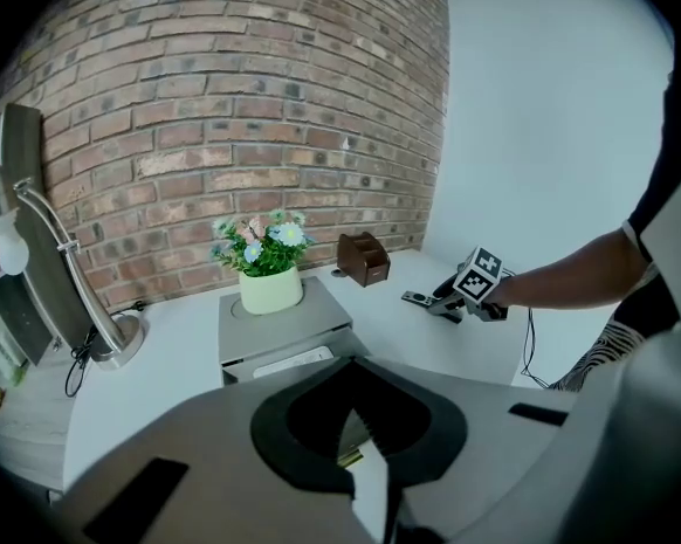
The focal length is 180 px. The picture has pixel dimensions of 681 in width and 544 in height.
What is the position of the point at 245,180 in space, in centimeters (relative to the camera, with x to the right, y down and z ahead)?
(-23.8, -22.6, 38.4)

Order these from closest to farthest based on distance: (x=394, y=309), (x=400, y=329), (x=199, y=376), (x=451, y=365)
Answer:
(x=199, y=376), (x=451, y=365), (x=400, y=329), (x=394, y=309)

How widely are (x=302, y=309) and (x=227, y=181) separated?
1.159 feet

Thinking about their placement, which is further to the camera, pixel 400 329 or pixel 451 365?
pixel 400 329

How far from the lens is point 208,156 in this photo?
12.31 inches

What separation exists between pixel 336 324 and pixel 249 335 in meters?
0.155

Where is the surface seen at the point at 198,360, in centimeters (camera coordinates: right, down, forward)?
(-26.9, 16.6, 26.2)

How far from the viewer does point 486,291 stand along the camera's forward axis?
268 mm

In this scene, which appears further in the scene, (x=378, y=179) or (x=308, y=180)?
(x=378, y=179)

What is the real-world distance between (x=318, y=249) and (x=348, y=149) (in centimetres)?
33.4

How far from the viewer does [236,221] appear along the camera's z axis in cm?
41.8

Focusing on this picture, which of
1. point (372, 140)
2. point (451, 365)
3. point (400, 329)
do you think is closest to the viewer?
point (451, 365)

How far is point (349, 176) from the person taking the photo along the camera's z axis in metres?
0.520

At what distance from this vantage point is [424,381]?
63mm

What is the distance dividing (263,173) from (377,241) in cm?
38.8

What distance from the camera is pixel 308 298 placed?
0.380m

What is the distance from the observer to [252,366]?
25.1 cm

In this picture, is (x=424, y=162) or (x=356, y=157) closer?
(x=356, y=157)

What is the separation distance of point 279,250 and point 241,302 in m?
0.152

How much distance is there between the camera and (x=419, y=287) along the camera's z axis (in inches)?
21.29

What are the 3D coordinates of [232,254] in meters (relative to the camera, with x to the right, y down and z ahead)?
(-0.183, -0.030, 0.274)

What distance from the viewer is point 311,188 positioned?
1.585 feet

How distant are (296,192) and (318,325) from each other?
365 mm
